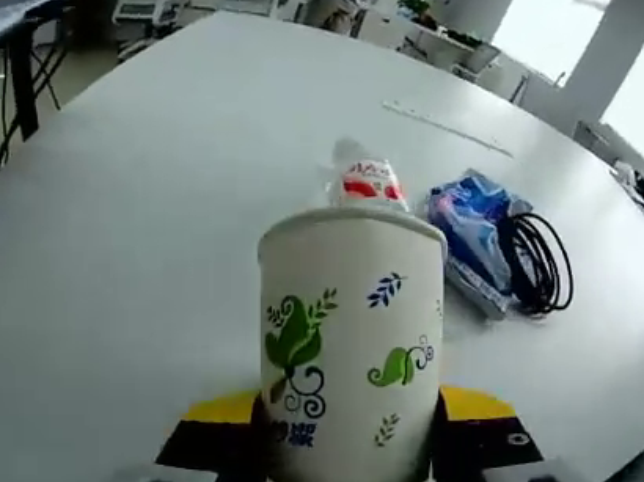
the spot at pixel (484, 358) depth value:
22.1 centimetres
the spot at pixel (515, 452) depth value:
6.0 centimetres
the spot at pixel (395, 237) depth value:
9.4 centimetres
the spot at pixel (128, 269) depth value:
19.7 centimetres
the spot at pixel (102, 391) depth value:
14.0 centimetres
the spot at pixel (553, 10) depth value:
243.3 centimetres
